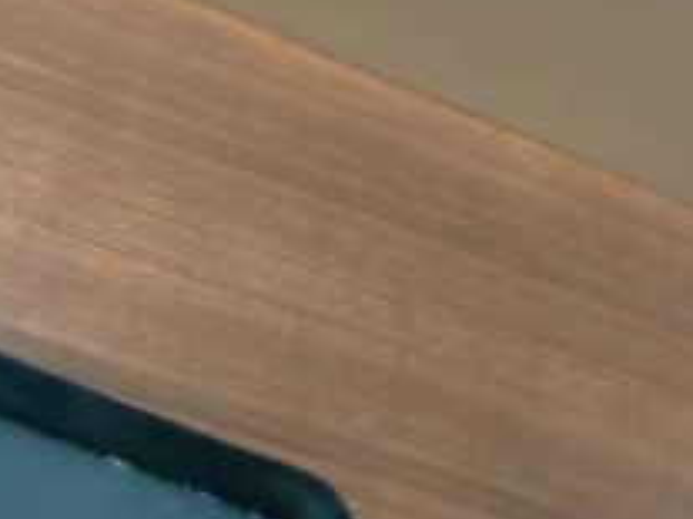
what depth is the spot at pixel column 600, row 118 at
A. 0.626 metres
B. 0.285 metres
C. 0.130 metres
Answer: A
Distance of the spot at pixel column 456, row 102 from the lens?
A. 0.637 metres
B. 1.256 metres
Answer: A
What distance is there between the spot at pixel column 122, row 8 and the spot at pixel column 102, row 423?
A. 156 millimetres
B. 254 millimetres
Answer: B
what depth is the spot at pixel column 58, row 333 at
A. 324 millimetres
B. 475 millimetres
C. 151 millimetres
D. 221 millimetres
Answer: B
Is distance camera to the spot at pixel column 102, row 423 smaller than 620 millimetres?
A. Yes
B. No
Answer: A
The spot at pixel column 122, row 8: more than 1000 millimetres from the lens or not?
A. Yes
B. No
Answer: B
